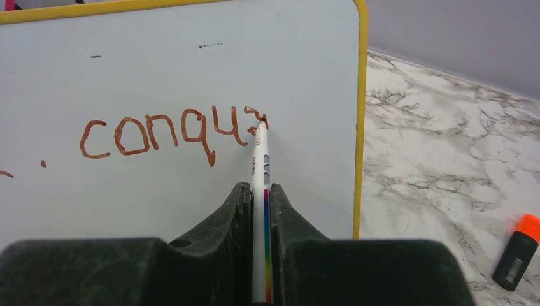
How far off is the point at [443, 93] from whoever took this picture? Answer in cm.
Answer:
Measured from the camera, the point at [443, 93] is 46.5 centimeters away.
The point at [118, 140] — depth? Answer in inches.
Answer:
The z-distance from the camera to the point at [118, 140] is 6.9 inches.
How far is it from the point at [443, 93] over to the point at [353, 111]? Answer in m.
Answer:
As the crow flies, the point at [443, 93] to the point at [353, 111] is 0.380 meters.
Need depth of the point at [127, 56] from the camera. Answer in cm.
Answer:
The point at [127, 56] has a depth from the camera of 15.8 centimeters.
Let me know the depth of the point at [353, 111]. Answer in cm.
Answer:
The camera is separated from the point at [353, 111] by 17.9 centimeters.
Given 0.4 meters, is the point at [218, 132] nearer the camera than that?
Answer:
yes
